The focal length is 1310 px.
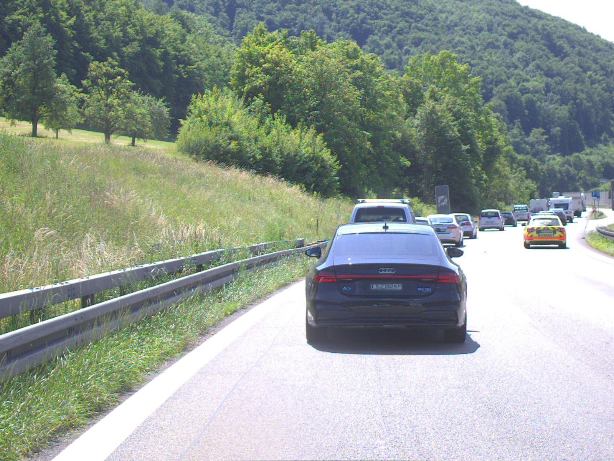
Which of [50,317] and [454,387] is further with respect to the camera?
[454,387]

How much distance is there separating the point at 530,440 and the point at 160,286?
748cm

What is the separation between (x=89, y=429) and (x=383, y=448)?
207 cm

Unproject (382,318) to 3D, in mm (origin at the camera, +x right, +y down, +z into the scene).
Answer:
(809, 943, 14185)

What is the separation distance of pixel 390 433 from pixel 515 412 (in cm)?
140

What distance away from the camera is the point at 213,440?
349 inches

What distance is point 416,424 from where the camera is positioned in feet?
31.6

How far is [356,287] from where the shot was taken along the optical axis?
14280 mm

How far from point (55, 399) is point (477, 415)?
3.23 m

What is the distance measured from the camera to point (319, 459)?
27.1ft

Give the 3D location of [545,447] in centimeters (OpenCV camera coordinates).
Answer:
(157, 142, 865)

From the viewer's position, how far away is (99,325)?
11.6 m

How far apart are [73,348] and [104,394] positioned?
3.07 ft

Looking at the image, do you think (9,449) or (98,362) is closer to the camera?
(9,449)

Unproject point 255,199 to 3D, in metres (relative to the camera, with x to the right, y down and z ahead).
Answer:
(-2.21, -1.30, 56.50)

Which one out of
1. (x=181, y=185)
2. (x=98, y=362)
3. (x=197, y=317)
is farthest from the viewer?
(x=181, y=185)

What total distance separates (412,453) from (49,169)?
2541cm

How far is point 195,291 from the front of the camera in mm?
17797

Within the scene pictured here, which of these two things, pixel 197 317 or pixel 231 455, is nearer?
pixel 231 455

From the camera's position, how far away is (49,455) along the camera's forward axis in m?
8.33

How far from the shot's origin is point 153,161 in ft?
169

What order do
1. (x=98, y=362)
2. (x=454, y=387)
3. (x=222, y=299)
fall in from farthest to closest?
(x=222, y=299) > (x=454, y=387) > (x=98, y=362)

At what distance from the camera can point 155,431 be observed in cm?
928
